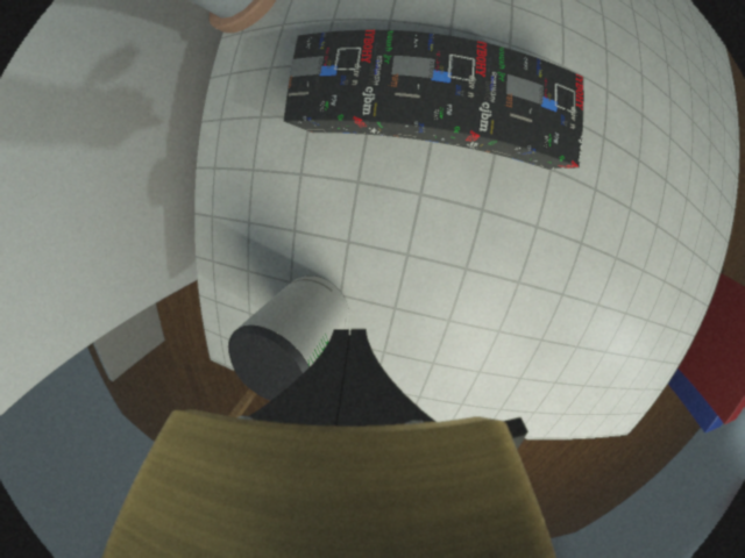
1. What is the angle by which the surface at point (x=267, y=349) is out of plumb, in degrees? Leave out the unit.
90
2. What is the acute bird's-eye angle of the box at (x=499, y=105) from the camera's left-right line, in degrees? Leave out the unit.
7
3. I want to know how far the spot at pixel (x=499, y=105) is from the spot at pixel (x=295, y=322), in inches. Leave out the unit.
8.2
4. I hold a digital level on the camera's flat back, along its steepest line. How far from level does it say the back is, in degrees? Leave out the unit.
23
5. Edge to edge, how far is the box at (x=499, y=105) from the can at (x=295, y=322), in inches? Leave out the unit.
5.4
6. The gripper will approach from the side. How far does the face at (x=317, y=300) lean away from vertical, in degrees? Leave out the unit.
0
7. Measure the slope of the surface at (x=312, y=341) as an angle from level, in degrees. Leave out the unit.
90
